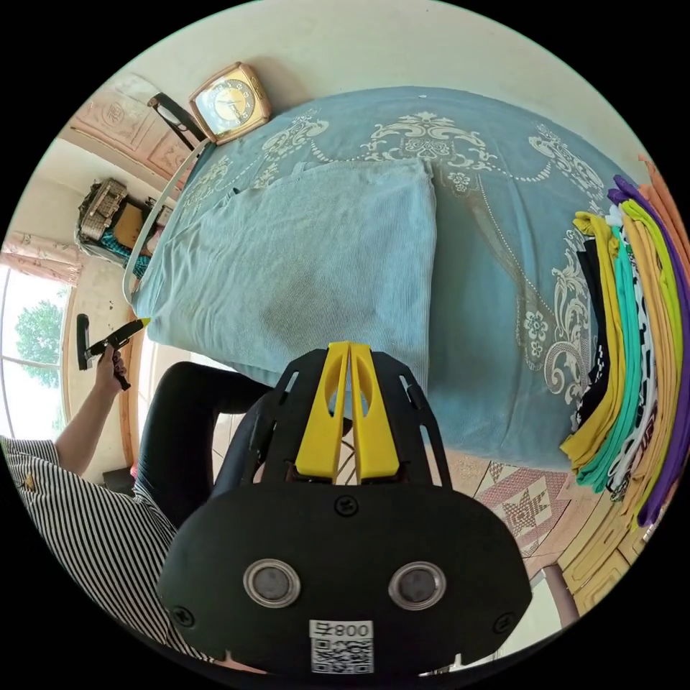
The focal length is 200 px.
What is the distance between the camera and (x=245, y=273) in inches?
13.11

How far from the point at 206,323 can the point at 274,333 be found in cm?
17.4

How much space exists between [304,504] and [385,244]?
1.028 feet

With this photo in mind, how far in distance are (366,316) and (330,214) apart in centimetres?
20.7

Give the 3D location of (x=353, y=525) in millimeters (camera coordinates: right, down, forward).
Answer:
(1, 45, 41)

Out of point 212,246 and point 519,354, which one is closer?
point 519,354

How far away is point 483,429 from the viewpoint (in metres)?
0.209

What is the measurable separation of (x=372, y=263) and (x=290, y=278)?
13.1cm

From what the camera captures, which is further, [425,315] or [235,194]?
[235,194]

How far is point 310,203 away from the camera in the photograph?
331 mm

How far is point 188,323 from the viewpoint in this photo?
351 mm

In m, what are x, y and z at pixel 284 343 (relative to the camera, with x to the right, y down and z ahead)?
(-0.092, -0.013, 0.284)

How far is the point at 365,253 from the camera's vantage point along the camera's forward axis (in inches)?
11.20

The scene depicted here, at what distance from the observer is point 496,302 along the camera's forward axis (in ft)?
0.736

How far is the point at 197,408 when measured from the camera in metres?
0.423

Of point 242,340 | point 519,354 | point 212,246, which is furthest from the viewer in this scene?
point 212,246

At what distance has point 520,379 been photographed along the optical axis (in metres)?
0.201

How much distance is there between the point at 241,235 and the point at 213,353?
273mm

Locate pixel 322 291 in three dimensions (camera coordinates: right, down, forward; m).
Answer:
(-0.039, -0.091, 0.293)

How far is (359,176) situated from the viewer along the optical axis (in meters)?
0.309

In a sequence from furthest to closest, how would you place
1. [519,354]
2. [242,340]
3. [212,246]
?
[212,246] → [242,340] → [519,354]

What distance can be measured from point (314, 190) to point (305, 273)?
8.19 inches

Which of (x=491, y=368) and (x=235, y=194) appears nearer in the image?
(x=491, y=368)
